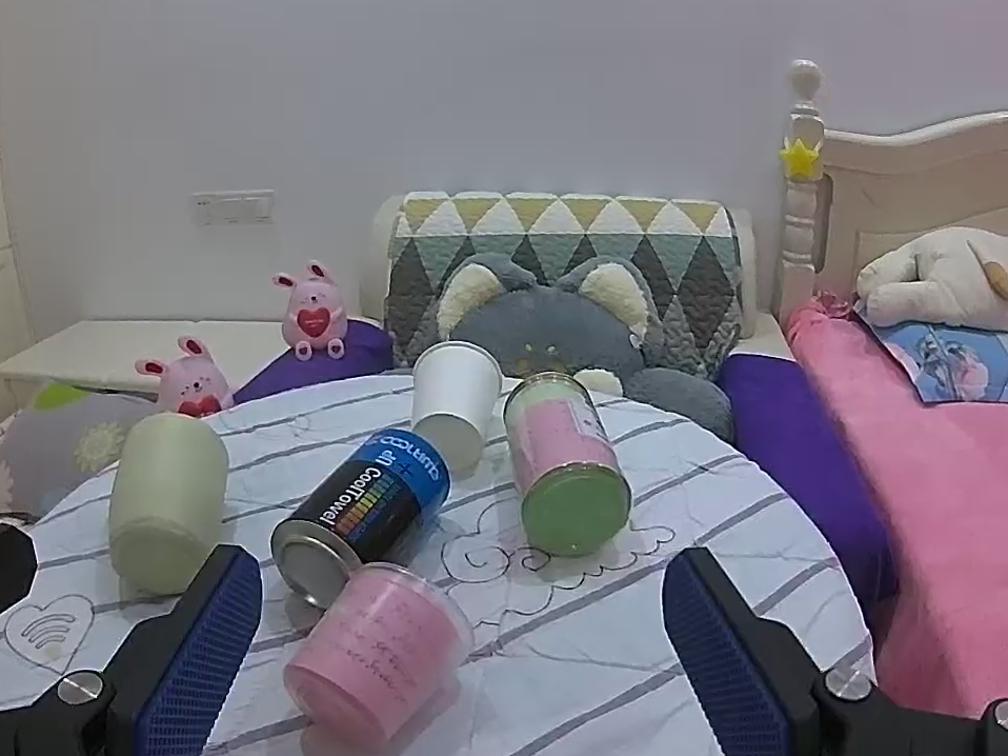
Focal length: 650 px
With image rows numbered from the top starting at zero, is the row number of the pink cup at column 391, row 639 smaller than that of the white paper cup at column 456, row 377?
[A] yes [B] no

B

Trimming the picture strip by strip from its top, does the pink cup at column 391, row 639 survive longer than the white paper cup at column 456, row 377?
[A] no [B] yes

B

